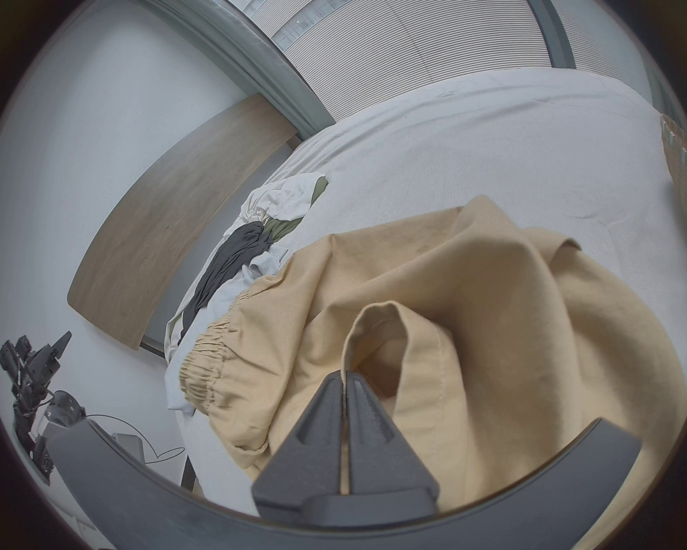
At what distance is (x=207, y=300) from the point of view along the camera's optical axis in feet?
1.111

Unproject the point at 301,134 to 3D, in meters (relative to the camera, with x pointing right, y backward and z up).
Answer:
(-0.275, -1.039, 0.947)

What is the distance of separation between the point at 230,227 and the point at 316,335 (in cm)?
52.0

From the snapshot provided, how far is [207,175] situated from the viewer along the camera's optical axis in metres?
0.690

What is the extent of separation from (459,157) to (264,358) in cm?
29.9

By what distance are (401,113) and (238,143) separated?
2.784 feet

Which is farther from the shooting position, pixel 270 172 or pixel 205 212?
pixel 270 172

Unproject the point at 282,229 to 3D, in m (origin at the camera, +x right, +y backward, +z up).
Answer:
(-0.125, -0.368, 0.097)

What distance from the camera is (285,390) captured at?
100mm

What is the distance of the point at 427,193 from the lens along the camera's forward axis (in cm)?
19.3

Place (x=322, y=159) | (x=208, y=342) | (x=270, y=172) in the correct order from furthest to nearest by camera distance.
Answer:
(x=270, y=172) → (x=322, y=159) → (x=208, y=342)

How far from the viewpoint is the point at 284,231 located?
0.365 metres

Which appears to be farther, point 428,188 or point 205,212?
point 205,212

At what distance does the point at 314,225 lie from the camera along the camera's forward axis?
29.8 cm

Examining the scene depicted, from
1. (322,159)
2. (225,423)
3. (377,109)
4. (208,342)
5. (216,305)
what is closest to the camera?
(225,423)

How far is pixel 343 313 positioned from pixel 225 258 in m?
0.385

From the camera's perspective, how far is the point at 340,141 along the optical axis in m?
0.534

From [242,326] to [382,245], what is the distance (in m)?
0.121

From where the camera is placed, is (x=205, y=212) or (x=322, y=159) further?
(x=205, y=212)

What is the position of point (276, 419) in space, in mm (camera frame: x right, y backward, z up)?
(-42, -96, -90)

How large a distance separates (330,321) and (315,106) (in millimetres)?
1283

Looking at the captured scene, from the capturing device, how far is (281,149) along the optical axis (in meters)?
1.019

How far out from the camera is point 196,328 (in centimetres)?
31.6
